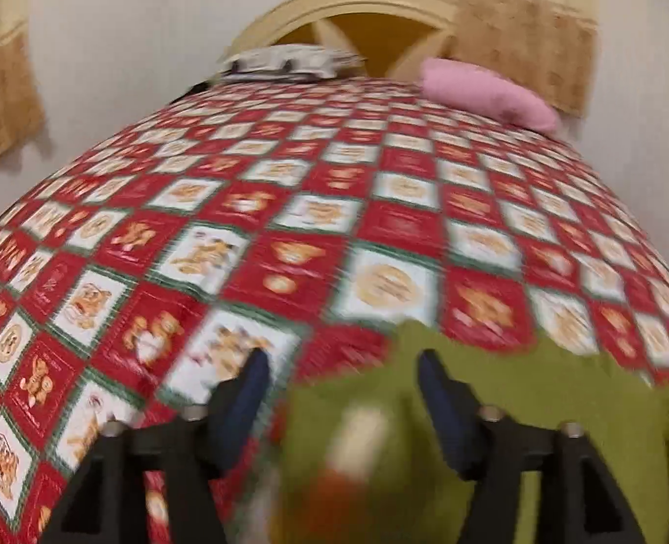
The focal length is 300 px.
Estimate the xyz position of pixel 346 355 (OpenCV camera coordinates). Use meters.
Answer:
(0.008, 0.058, 0.202)

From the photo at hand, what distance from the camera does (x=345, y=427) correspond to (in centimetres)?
15.1

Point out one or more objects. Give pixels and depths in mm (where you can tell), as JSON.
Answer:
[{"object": "grey patterned pillow", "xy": [290, 59], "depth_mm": 999}, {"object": "pink pillow", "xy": [486, 90], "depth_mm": 798}, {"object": "cream arched headboard", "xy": [349, 3]}, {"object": "small olive-green ribbed garment", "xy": [544, 409], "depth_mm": 163}]

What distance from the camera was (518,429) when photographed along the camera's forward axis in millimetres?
62

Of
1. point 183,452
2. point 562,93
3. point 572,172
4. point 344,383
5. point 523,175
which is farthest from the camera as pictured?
point 562,93

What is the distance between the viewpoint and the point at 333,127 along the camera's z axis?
0.576 m

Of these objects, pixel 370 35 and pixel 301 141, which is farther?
pixel 370 35

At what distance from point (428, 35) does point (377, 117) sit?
2.972 feet

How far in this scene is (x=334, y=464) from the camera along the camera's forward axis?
135 millimetres

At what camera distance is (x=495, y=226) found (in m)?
0.335

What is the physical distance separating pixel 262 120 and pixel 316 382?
631mm

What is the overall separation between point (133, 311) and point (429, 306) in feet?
0.834

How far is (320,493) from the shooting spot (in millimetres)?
124

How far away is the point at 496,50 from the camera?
97.2 centimetres

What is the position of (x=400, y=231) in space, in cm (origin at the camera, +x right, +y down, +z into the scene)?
(6.9, -4.2, 30.8)

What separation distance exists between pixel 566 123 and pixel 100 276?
6.359 feet

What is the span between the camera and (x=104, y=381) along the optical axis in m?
0.169

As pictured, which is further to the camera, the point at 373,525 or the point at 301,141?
the point at 301,141
